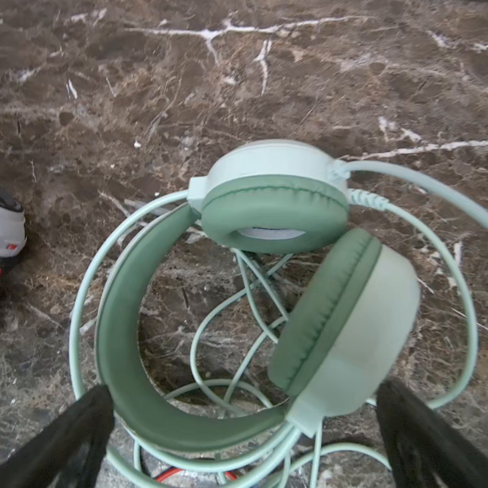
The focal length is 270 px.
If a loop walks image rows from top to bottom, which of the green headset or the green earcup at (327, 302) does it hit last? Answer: the green earcup
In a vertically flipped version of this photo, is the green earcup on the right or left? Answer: right
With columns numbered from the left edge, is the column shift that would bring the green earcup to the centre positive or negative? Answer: negative
